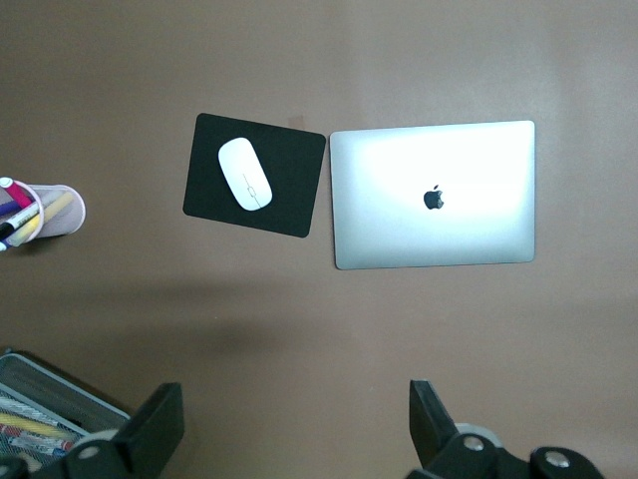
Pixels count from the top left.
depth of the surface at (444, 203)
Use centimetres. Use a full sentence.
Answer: Relative to the camera, the surface at (444, 203) sits at a depth of 58.5 centimetres.
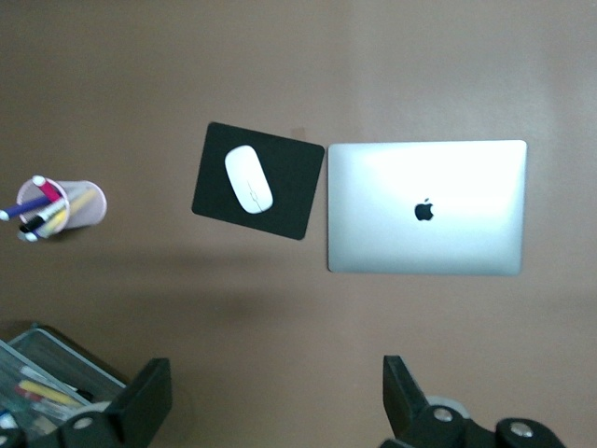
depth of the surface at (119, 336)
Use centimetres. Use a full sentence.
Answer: Relative to the camera, the surface at (119, 336) sits at a depth of 68.5 centimetres.
